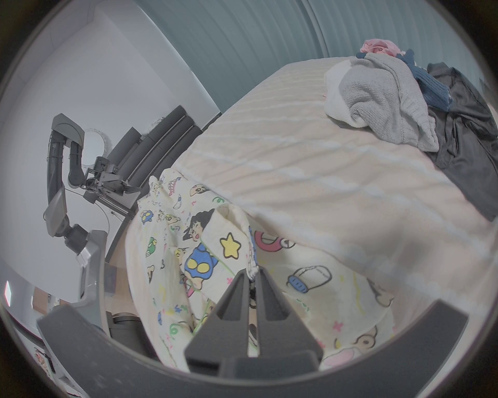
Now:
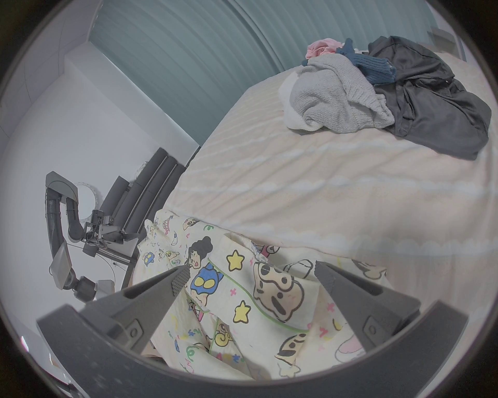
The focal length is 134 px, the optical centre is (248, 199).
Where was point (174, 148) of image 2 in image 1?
[194, 108]
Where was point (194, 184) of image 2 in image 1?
[210, 149]
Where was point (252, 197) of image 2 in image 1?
[274, 179]
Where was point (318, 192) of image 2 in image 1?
[349, 195]
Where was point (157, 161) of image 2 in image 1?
[173, 119]
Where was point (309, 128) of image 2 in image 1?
[352, 123]
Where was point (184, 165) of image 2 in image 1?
[201, 129]
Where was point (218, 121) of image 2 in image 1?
[245, 91]
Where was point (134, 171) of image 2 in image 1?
[149, 124]
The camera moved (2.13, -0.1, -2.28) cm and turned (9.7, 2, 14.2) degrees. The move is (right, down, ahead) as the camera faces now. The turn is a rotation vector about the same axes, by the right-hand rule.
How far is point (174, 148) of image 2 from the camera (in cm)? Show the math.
In image 1: (194, 108)
Lens distortion: too large to triangulate
Depth by eye ≈ 177.2 cm
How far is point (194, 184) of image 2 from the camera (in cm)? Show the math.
In image 1: (210, 149)
Lens distortion: small
Corrected for the turn = (210, 149) rotated by (-9.7, -2, -14.2) degrees = (199, 184)
Parallax in x = 199 − 194 = 5 px, too small to triangulate
Depth by eye ≈ 42.1 cm
